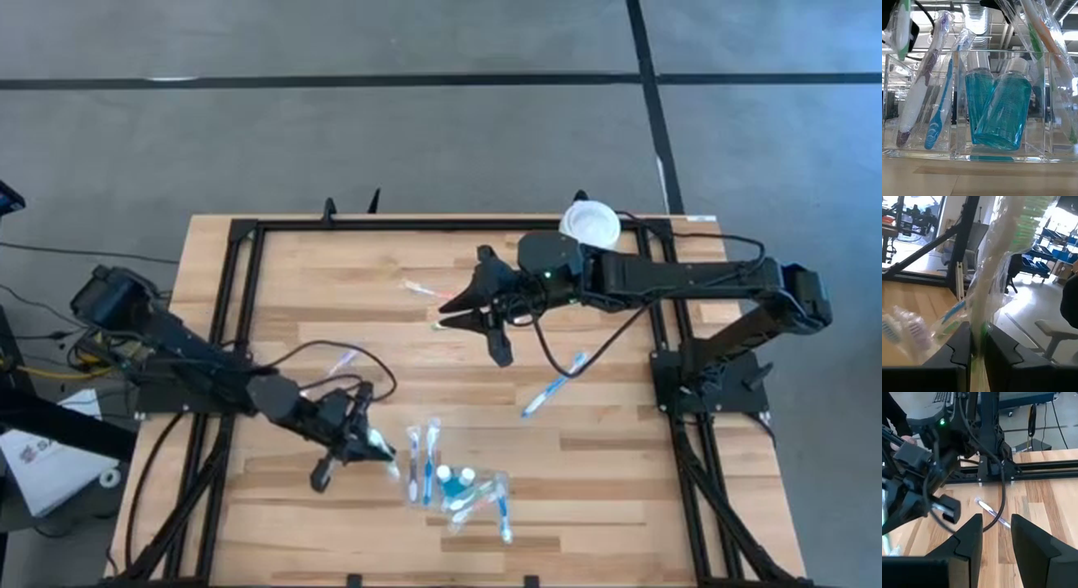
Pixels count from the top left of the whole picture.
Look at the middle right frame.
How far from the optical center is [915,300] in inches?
19.50

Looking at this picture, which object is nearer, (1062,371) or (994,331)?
(1062,371)

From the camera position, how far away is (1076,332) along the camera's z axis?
838 mm

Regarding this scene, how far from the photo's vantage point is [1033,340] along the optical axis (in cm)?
223.7

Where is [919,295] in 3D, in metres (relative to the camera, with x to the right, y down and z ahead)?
(-0.189, 0.006, 0.531)

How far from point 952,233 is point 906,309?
0.30m

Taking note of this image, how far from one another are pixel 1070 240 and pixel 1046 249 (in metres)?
0.64

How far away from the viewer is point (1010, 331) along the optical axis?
88.12 inches

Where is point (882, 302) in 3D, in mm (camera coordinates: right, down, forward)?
(-252, 23, 430)

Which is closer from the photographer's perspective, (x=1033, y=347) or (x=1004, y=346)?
(x=1004, y=346)

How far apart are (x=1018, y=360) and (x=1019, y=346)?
12mm

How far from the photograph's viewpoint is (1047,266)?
5.18m

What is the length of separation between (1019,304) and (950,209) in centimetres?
291.2

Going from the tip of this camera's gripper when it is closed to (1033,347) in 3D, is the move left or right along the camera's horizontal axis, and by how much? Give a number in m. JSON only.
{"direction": "right", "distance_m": 0.608}

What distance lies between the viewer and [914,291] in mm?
549

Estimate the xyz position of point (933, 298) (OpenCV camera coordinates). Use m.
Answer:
(-0.148, 0.015, 0.547)

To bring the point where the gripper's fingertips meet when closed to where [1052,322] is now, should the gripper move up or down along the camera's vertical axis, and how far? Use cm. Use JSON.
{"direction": "down", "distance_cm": 11.1}

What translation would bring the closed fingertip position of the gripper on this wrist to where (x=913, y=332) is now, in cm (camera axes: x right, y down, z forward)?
(-5.0, 1.0, 2.4)

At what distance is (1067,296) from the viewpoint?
2.057ft

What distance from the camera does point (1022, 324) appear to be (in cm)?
253.9

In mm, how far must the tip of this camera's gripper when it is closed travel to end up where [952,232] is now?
532

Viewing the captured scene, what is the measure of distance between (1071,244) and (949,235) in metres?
5.28

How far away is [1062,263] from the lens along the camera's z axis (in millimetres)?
5203

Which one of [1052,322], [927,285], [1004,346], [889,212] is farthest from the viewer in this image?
[889,212]

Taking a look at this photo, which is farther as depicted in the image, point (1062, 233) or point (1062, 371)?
point (1062, 233)

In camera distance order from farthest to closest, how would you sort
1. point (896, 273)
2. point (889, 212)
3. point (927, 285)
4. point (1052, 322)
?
point (889, 212), point (1052, 322), point (927, 285), point (896, 273)
